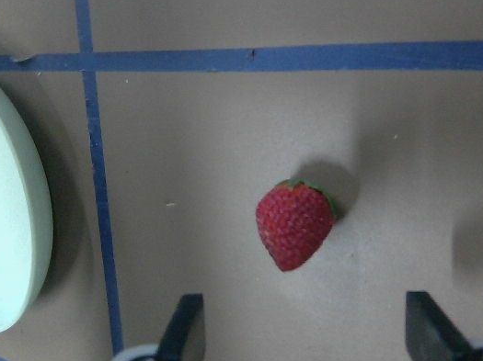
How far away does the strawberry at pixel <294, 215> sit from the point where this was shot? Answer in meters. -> 0.167 m
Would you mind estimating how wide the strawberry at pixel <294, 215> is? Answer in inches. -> 1.3 in
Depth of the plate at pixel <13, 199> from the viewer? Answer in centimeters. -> 26.7 cm
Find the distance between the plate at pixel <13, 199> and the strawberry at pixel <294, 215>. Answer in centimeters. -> 19.8 cm
